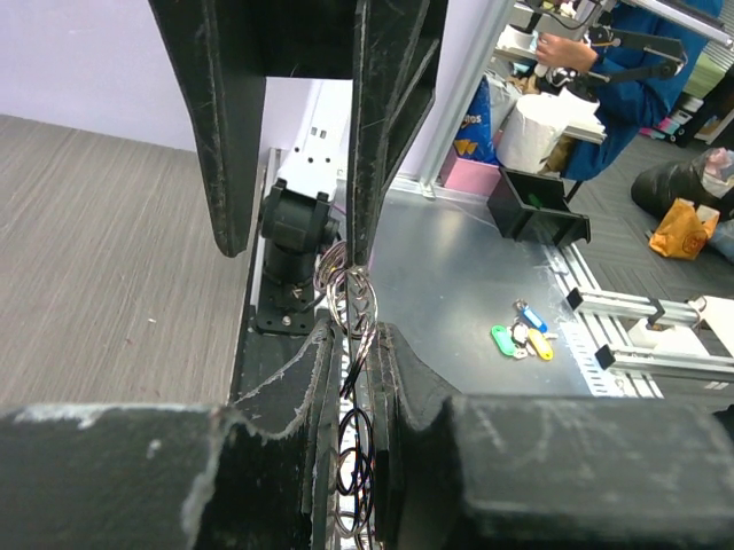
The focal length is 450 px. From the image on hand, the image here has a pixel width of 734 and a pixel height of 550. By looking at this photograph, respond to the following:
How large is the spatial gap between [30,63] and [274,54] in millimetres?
707

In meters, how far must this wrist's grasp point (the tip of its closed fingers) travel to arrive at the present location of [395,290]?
0.50

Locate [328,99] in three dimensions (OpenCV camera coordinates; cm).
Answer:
(-4.0, -18.0, 45.3)

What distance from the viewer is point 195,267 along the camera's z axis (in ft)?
1.88

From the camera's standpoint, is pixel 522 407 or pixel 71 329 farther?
pixel 71 329

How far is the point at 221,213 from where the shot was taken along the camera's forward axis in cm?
12.8

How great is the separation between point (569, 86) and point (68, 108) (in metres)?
1.21

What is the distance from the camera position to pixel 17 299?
1.556 ft

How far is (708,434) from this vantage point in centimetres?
3.3

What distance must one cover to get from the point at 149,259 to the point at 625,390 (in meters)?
0.67

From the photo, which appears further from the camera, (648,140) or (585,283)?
(648,140)

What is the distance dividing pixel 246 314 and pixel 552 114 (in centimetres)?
64.5

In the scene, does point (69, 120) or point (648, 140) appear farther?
point (648, 140)

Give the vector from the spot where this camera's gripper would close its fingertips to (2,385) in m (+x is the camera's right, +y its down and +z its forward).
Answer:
(-0.334, 0.082, 0.262)

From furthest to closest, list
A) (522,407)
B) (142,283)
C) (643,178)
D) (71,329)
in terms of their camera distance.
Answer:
1. (643,178)
2. (142,283)
3. (71,329)
4. (522,407)

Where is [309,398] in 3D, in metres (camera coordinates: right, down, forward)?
(-0.010, 0.022, 0.080)

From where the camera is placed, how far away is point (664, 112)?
47.84 inches

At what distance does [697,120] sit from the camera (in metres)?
4.11

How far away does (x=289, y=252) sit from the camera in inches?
21.20

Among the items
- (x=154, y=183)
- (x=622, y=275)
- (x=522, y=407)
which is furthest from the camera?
(x=622, y=275)

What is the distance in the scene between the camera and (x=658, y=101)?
46.77 inches

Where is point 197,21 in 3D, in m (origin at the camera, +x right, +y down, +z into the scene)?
(-0.042, -0.064, 0.110)

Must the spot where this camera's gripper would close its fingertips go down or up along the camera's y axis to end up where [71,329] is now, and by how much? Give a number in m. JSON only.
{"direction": "down", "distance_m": 0.036}

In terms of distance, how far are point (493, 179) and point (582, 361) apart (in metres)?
0.37

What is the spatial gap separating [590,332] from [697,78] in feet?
14.72

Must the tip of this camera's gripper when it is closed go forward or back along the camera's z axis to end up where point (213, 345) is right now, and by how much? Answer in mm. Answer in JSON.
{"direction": "forward", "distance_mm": 354}

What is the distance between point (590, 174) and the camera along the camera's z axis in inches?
56.68
